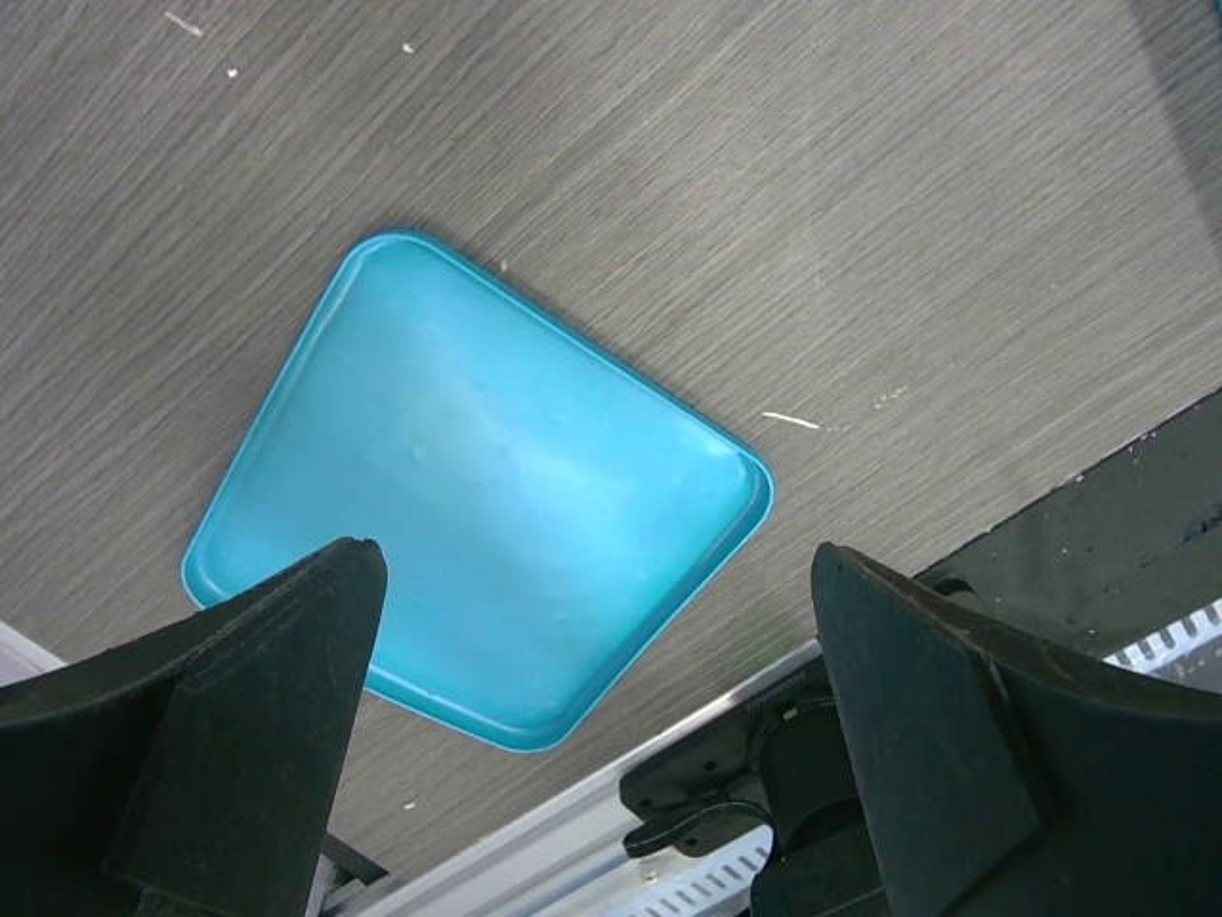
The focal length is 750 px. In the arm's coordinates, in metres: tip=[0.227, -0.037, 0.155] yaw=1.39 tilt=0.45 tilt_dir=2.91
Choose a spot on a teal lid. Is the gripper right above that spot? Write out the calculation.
Teal lid: pixel (497, 480)
Where the gripper would land: (588, 353)
Error right in the picture ≈ -0.037 m
Error up in the picture ≈ -0.054 m
Picture right, in the arm's axes = (cos(yaw), sin(yaw)) = (cos(1.39), sin(1.39)) = (0.180, 0.984)
Picture up, in the arm's axes = (-sin(yaw), cos(yaw)) = (-0.984, 0.180)
Move = error right × picture right + error up × picture up = -0.037 × (0.180, 0.984) + (-0.054) × (-0.984, 0.180) = (0.046, -0.046) m
New position = tip + move = (0.227, -0.037) + (0.046, -0.046) = (0.273, -0.083) m
Length of the move = √(0.046² + (-0.046)²) = 0.065 m
Lined up (within 0.02 m)? 0.065 ≥ 0.02, so no
